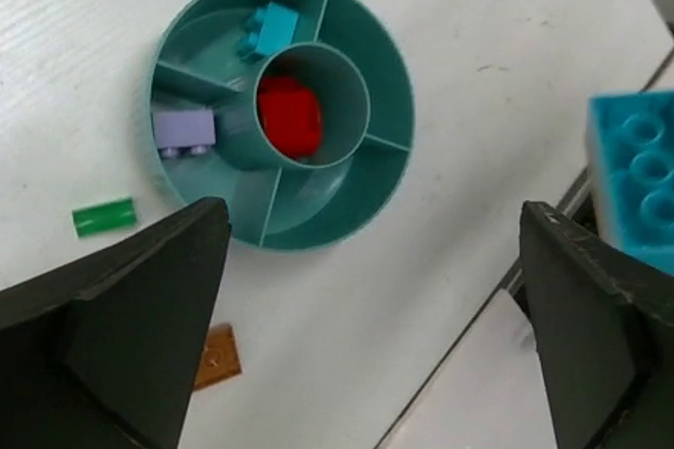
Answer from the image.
For the round teal divided bowl at (289, 202) to end up at the small purple brick at (181, 129), does it shift right or left?
(a) left
(b) right
a
Which vertical direction in the image is the small purple brick at (181, 129) from the round teal divided bowl at (289, 202)? Select up or down.
(a) down
(b) up
b
